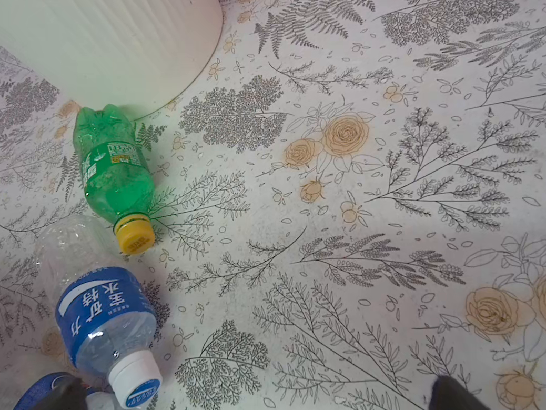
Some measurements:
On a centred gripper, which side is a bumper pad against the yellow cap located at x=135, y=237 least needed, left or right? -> right
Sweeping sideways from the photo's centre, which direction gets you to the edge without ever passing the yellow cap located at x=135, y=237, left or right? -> right
